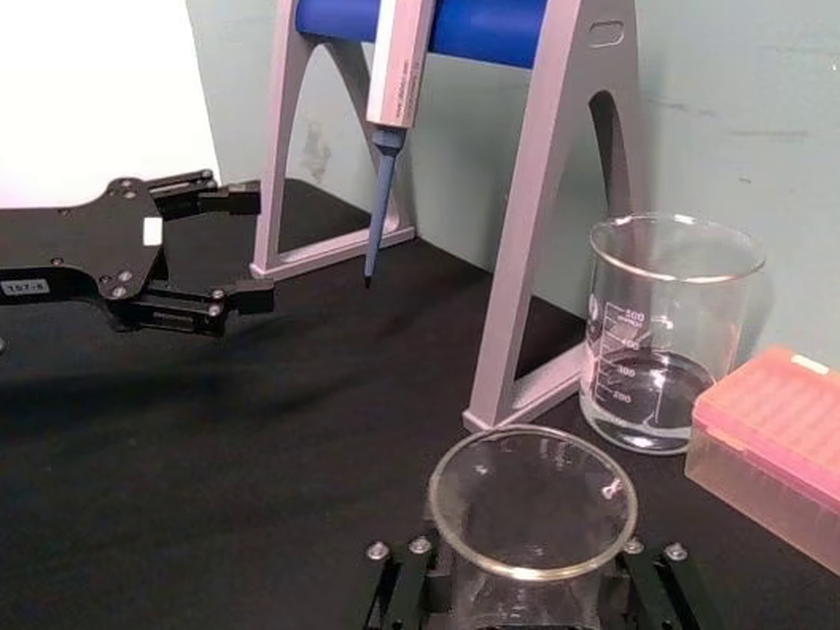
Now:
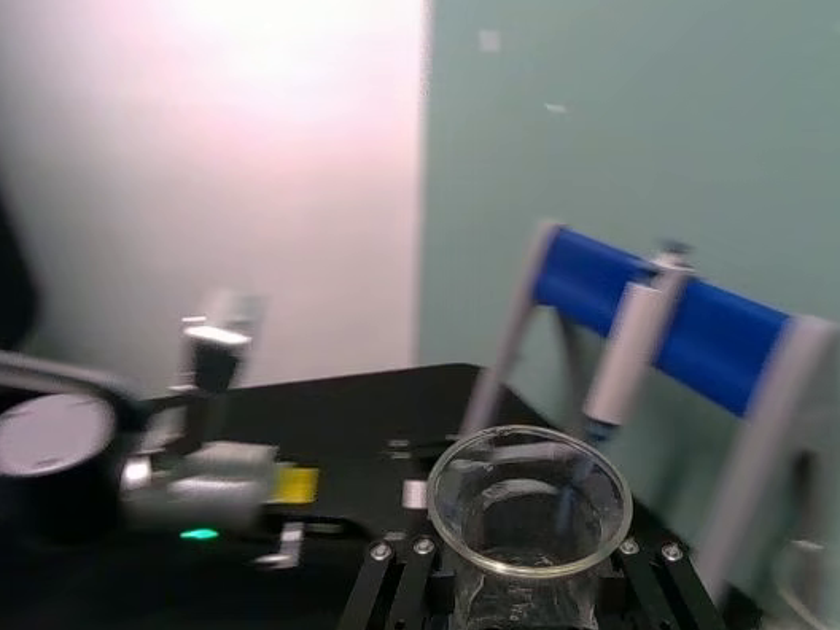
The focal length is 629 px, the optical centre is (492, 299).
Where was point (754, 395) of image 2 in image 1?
[542, 36]
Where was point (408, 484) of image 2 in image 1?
[147, 222]
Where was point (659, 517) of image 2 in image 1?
[487, 270]
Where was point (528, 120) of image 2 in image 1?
out of view
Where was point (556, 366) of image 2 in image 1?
[361, 148]
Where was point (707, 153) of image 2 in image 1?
out of view
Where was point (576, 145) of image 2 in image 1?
out of view
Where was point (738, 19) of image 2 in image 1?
out of view
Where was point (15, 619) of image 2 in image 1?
out of view
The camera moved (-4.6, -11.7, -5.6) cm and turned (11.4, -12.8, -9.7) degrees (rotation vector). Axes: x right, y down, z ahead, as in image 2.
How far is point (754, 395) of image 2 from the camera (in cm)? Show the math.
Match in image 1: (542, 36)
Lens distortion: small
Without the rotation = (542, 36) rotated by (-11.4, 12.8, 9.7) degrees = (714, 188)
Shift in y = 188 - 395 = -207 px
Pixels from centre = 188 - 299 = -111 px
Depth = (focal length · move down - pixels from centre · move ahead) / shift = (629 · (-11.7) - (-111) · (-5.6)) / (-207) = (-7359.3 - 621.6) / (-207) = -7980.9 / (-207) = 38.6 cm
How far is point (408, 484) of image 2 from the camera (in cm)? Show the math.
Match in image 1: (147, 222)
Lens distortion: small
Without the rotation = (147, 222) rotated by (-11.4, 12.8, 9.7) degrees = (320, 308)
Shift in y = 308 - 484 = -176 px
Pixels from centre = 308 - 299 = 9 px
Depth = (focal length · move down - pixels from centre · move ahead) / shift = (629 · (-11.7) - 9 · (-5.6)) / (-176) = (-7359.3 - (-50.4)) / (-176) = -7308.9 / (-176) = 41.5 cm
